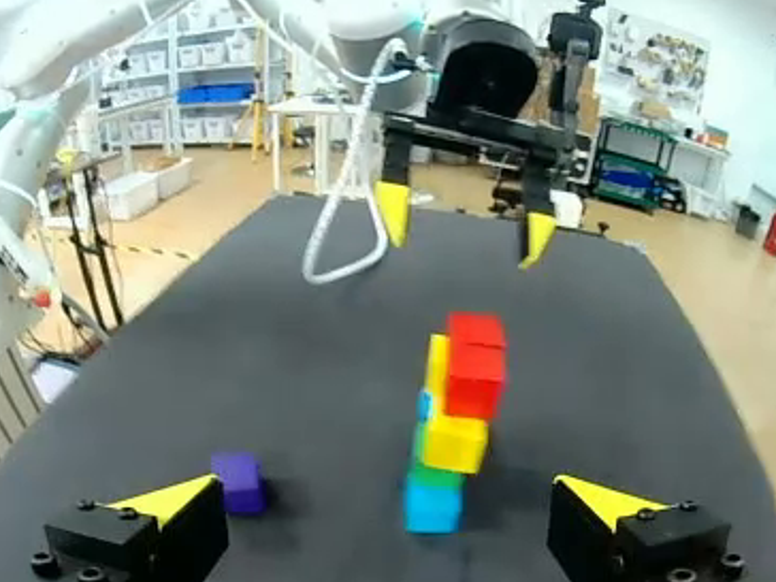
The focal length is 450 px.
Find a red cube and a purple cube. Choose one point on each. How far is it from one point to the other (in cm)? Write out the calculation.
Red cube: pixel (478, 372), depth ≈ 23.6 cm
Purple cube: pixel (235, 467), depth ≈ 27.1 cm
Offset in the image plane ≈ 16.5 cm
Depth offset = 27.1 - 23.6 = 3.5 cm
Straight-line distance = √(offset in the image plane² + depth offset²) = √(16.5² + 3.5²) = 16.9 cm
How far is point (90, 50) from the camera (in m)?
0.489
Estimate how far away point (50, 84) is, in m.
0.475
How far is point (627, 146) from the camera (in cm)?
372.1
